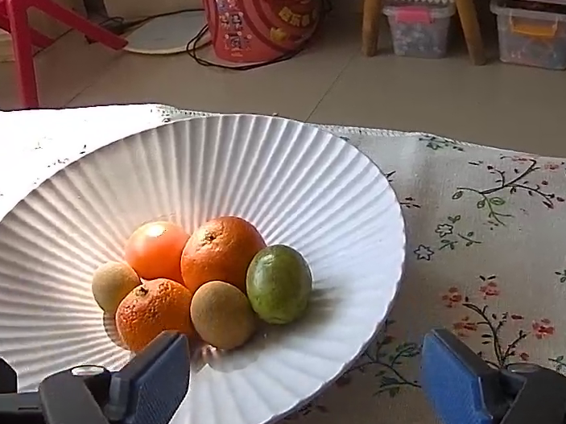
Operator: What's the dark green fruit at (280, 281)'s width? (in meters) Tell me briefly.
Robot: 0.03 m, roughly.
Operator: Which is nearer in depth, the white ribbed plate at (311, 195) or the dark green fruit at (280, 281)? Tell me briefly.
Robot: That would be the dark green fruit.
